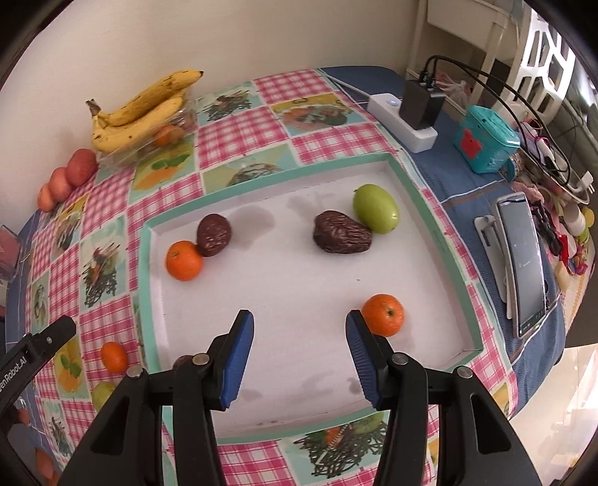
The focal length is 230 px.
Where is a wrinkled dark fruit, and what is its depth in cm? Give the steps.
Position in the image: (337, 233)
Opposite edges: (340, 253), (345, 214)
Size in pixels = √((345 - 340)² + (253 - 214)²) = 39 px
Actual size ≈ 3.4 cm
Distance from the camera = focal length × actual size / size in pixels = 230 × 3.4 / 39 = 20.1 cm
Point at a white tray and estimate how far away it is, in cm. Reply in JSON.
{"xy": [299, 385], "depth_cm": 17.0}
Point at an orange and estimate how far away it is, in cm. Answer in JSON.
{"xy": [183, 260], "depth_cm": 18.5}
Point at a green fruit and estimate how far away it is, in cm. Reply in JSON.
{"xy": [376, 209], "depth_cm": 18.9}
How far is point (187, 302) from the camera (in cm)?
20.1
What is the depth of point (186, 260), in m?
0.19
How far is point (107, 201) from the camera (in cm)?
25.9
